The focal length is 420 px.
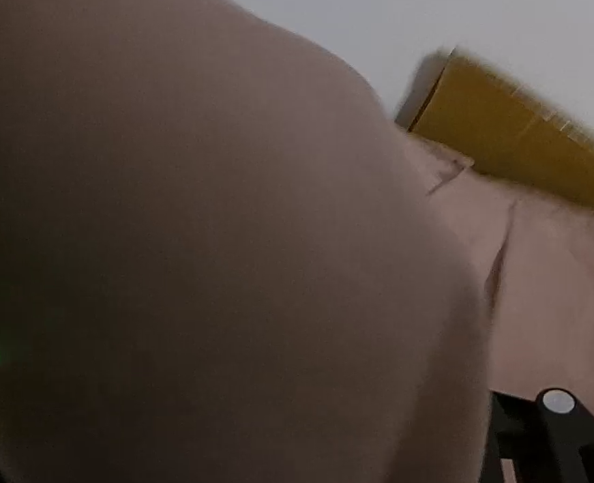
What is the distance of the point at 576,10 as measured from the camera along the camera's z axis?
0.15 meters

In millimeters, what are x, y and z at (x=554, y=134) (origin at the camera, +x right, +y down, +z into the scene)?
(148, -57, 202)

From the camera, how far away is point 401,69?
228mm

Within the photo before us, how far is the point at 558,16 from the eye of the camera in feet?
0.52

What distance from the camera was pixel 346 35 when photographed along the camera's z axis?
8.94 inches

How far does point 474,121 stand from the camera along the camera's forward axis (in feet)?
0.72

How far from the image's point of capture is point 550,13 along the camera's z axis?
0.527 feet

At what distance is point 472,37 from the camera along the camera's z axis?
0.19 meters

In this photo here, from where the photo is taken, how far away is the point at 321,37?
236 millimetres

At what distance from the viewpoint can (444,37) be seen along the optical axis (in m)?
0.20

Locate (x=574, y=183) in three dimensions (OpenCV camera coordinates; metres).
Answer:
(0.169, -0.030, 0.213)
